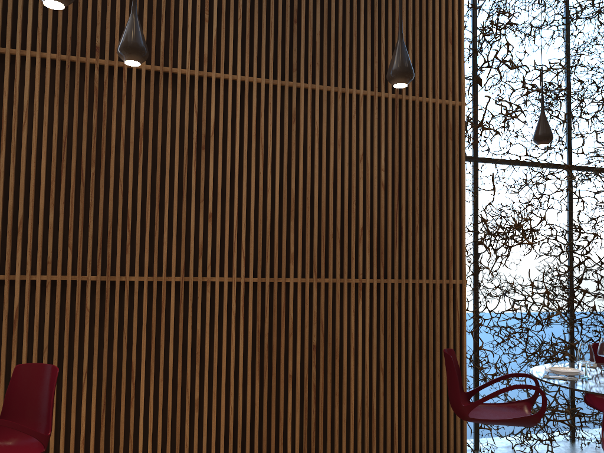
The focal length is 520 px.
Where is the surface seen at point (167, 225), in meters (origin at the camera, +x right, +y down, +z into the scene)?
(-1.22, -0.14, 4.77)

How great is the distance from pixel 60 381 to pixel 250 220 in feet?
7.06

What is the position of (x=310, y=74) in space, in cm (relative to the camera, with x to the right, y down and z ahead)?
(8, -164, 517)

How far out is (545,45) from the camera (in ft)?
21.6

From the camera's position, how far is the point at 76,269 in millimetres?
4530

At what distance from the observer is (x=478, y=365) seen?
19.4 feet

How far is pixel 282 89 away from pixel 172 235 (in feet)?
5.86

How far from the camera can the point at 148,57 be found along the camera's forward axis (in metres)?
4.80

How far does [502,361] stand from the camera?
5.93 meters

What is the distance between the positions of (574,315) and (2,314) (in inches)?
228

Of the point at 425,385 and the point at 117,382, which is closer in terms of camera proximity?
the point at 117,382

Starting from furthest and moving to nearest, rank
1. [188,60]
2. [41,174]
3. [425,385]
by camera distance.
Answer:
[425,385], [188,60], [41,174]

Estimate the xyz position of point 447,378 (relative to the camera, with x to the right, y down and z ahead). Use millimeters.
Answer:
(1363, 1287, 4882)

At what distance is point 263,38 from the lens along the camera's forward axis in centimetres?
506

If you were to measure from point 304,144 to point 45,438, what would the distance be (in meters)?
3.33

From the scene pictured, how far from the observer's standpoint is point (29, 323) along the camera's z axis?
4406 mm

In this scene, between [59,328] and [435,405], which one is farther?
[435,405]

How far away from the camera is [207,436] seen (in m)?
4.76

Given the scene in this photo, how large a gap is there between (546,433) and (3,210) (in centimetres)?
601

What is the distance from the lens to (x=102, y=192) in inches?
180

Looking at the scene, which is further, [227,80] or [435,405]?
[435,405]

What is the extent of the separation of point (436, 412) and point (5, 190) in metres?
4.56

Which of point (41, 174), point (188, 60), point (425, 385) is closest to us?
point (41, 174)
